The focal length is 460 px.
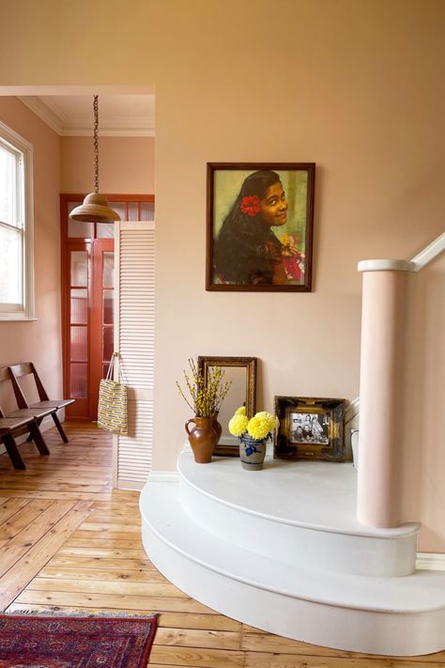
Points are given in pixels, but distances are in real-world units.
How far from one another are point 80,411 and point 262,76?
14.2ft

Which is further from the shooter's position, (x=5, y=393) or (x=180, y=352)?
(x=5, y=393)

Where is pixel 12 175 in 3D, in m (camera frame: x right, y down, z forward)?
(-2.10, -1.59, 4.55)

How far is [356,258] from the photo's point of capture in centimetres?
274

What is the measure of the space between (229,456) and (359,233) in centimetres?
156

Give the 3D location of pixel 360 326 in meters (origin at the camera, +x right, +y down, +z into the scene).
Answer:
(0.84, -0.05, 2.77)

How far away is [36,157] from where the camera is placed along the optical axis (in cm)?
481

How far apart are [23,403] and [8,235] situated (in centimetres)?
167

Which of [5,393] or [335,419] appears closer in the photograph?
[335,419]

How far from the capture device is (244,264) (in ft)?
9.13

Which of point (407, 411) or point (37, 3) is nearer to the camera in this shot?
point (407, 411)

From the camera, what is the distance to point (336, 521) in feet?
6.57

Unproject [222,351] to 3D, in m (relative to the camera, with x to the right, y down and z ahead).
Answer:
(0.00, 0.11, 2.85)

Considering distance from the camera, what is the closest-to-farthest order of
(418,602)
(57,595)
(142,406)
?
(418,602) < (57,595) < (142,406)

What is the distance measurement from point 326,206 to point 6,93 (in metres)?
2.20

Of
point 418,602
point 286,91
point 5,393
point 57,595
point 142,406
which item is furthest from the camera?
point 5,393

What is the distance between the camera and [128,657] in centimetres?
179

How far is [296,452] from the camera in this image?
8.98 ft

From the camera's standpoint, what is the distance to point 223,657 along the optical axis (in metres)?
1.81

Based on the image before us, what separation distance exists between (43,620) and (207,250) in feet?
6.72

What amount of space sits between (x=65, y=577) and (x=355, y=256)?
93.4 inches

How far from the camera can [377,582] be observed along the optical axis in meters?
1.93

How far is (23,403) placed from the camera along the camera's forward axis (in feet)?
14.5
